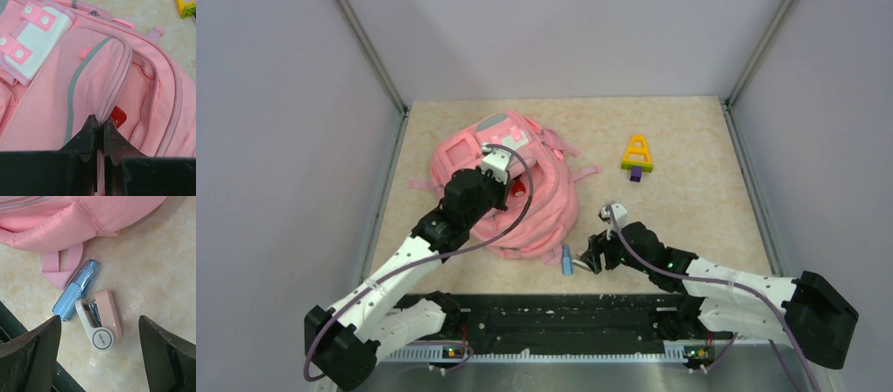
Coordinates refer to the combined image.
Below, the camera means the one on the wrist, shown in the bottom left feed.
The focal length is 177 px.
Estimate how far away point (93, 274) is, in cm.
21.8
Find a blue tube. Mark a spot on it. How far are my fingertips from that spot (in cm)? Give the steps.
Where the fingertips would meet: at (100, 319), depth ~ 14.9 cm
Blue tube: at (75, 295), depth ~ 21.6 cm
Ahead = object depth - fingertip depth = 21.6 - 14.9 = 6.7 cm
Right of the fingertips ~ -3.2 cm
Down from the fingertips ~ -2.0 cm
Straight-line distance = sqrt(ahead**2 + right**2 + down**2) = sqrt(6.7**2 + (-3.2)**2 + (-2.0)**2) = 7.7 cm
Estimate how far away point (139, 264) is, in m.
0.21
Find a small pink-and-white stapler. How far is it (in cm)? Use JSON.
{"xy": [103, 321], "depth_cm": 19.2}
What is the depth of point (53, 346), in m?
0.12
